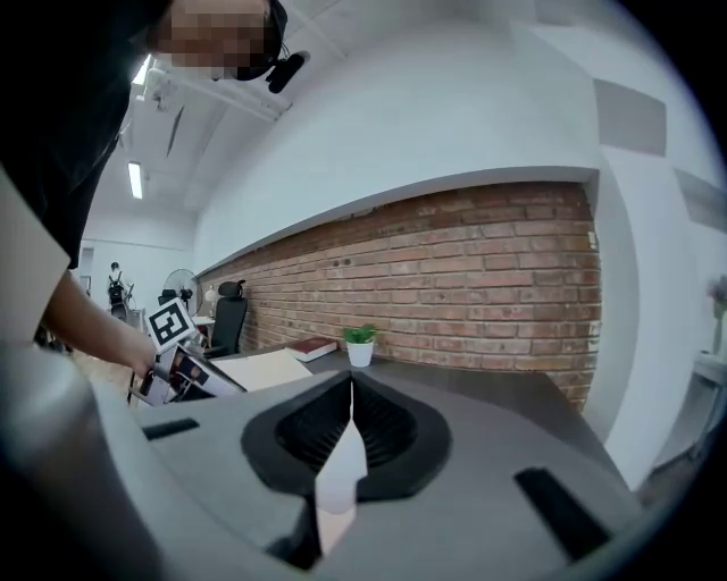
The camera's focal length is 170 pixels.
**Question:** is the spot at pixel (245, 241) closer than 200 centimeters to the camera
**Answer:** yes

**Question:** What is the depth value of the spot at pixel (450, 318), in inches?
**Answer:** The spot at pixel (450, 318) sits about 23.5 inches away.

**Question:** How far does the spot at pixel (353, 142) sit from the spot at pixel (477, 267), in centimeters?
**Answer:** Best guess: 79.6 centimeters.

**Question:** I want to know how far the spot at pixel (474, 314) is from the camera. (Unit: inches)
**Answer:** Looks like 21.7 inches.

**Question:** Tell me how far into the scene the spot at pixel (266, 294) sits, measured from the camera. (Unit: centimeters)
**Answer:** I'd say 127.6 centimeters.

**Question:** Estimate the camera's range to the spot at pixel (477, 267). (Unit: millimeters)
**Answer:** Roughly 548 millimeters.

